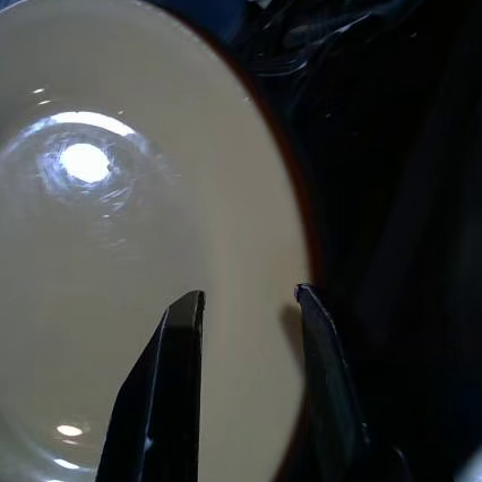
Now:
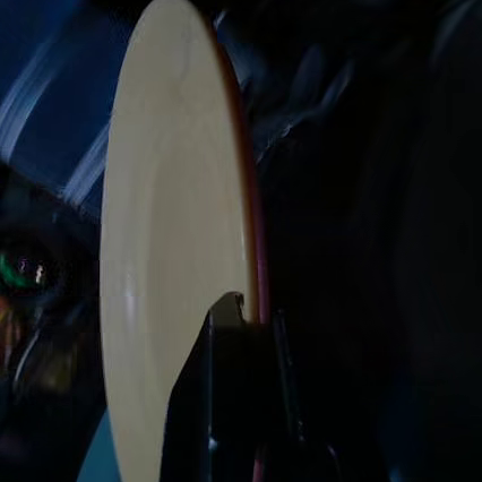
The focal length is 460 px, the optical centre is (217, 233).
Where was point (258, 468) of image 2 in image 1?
on the gripper
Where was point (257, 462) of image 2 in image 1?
on the gripper
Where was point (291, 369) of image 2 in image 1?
on the gripper
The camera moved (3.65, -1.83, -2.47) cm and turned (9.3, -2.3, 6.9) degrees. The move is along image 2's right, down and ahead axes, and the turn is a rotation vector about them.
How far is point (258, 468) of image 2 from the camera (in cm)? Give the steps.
In image 1: it moves with the camera, so can't triangulate
Depth ≈ 6.6 cm
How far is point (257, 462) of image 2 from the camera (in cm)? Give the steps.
In image 1: it moves with the camera, so can't triangulate
Depth ≈ 6.6 cm
